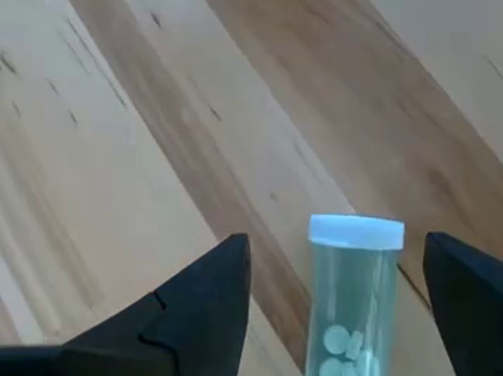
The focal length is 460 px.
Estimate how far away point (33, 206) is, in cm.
17.6
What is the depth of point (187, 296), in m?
0.072
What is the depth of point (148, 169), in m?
0.166
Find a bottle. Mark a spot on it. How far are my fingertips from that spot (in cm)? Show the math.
Where the fingertips would meet: pixel (345, 251), depth ~ 10.9 cm
Bottle: pixel (354, 317), depth ~ 13.6 cm
Forward = object depth - fingertip depth = 13.6 - 10.9 = 2.7 cm
Right of the fingertips ~ 0.5 cm
Down from the fingertips ~ 2.5 cm
Straight-line distance = sqrt(forward**2 + right**2 + down**2) = sqrt(2.7**2 + 0.5**2 + 2.5**2) = 3.7 cm
